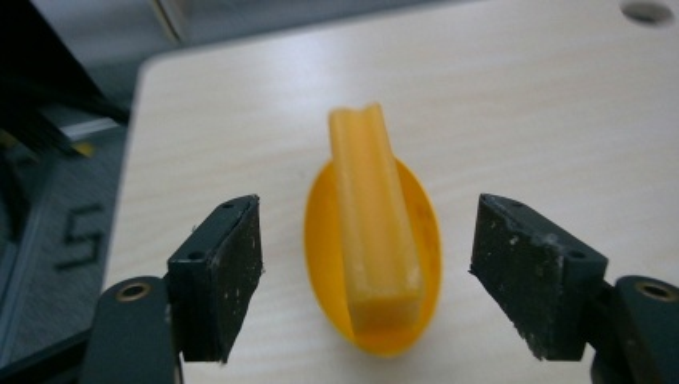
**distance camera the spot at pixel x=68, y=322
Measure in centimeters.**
81.8 centimeters.

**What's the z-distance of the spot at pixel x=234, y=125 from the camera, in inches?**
That's 12.6 inches.

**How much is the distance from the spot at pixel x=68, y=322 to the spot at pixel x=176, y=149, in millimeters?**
Just about 795 millimeters.

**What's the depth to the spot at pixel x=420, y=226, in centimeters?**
About 21.2 centimeters.

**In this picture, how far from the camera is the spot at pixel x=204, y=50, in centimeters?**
Somewhere near 38.7 centimeters.

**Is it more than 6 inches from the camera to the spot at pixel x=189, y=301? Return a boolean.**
false

